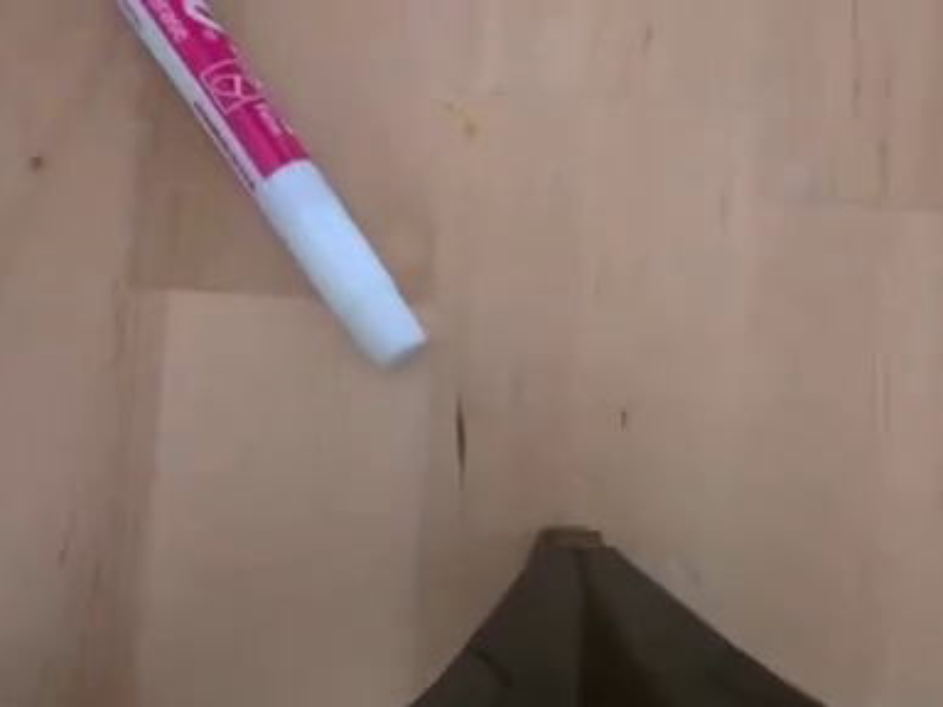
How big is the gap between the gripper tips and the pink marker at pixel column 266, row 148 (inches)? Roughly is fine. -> 3 in
